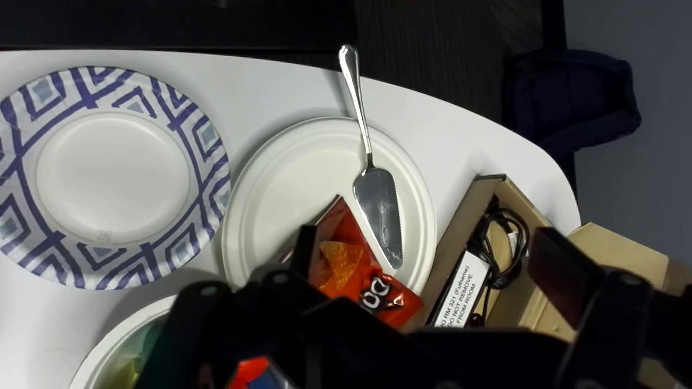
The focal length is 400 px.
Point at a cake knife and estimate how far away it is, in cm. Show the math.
Position in the image: (378, 210)
Edges: (351, 46), (385, 258)
Apparent size = sqrt((385 - 351)^2 + (258 - 46)^2) = 215 px
Actual size ≈ 20.5 cm
Depth = focal length * actual size / apparent size = 400 * 20.5 / 215 = 38.1 cm
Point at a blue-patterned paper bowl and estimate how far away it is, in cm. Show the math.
Position in the image: (114, 173)
Edges: (115, 67), (115, 288)
Apparent size = 288 - 67 = 221 px
Actual size ≈ 14.6 cm
Depth = focal length * actual size / apparent size = 400 * 14.6 / 221 = 26.4 cm
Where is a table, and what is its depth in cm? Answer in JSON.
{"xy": [448, 141], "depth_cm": 45.3}
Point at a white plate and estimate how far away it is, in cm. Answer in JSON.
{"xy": [281, 184], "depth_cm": 34.6}
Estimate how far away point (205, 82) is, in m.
0.329
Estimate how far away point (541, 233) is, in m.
0.150
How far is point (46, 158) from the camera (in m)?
0.273
